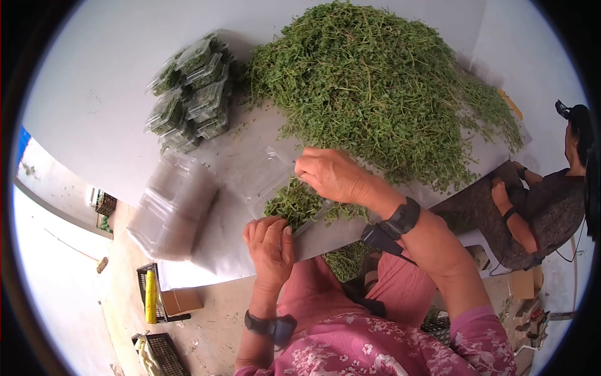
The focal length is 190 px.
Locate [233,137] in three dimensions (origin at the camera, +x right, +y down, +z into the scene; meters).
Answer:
(-0.221, -0.169, 0.528)

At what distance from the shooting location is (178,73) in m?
0.414

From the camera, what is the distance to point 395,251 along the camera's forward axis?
280 mm

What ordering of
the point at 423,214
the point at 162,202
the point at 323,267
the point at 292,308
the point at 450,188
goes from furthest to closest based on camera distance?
the point at 323,267 > the point at 292,308 > the point at 450,188 > the point at 162,202 > the point at 423,214

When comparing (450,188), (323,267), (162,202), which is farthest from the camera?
(323,267)

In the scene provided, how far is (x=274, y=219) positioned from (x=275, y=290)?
0.129 metres

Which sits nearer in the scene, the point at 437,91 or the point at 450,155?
the point at 450,155

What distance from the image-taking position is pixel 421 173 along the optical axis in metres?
0.383

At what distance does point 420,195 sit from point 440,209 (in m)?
0.560

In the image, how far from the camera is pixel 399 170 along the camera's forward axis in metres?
0.393

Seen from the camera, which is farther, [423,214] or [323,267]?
[323,267]

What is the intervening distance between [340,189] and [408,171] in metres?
0.222

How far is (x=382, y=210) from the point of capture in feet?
0.851

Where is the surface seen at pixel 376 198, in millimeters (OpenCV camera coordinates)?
(97, 6, 259)

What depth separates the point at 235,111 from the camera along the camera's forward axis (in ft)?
1.885

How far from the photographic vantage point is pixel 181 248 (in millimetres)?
352

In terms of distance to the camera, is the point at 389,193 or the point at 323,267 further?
the point at 323,267

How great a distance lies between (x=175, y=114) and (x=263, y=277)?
498mm

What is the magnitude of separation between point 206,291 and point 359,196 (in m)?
1.363

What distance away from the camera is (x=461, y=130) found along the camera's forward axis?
426mm

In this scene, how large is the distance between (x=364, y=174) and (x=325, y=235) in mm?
164

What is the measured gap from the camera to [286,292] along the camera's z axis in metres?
0.506

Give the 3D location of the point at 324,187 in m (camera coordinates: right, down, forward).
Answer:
(0.025, -0.009, 0.285)
